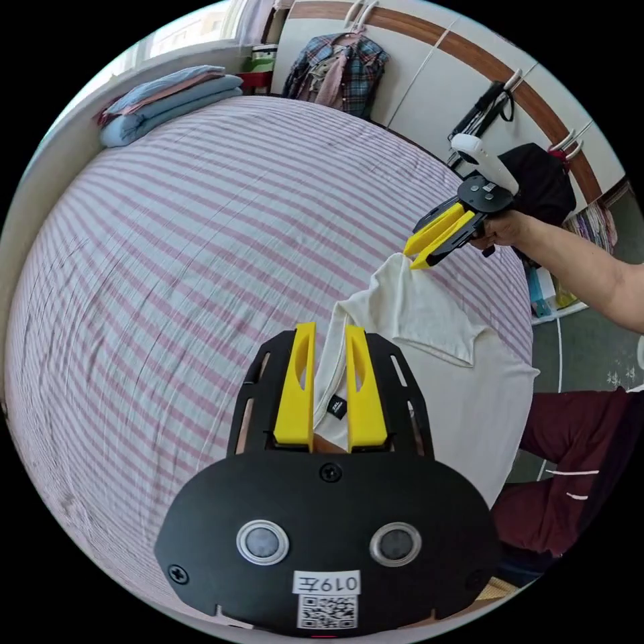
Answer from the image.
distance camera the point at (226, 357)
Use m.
Approximately 0.267 meters
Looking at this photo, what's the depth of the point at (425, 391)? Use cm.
Approximately 33.1 centimeters
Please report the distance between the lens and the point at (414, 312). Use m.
Approximately 0.358 meters
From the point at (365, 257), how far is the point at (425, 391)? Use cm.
Approximately 29.7 centimeters
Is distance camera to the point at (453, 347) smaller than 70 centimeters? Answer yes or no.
Yes
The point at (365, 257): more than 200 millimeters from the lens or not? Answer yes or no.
Yes
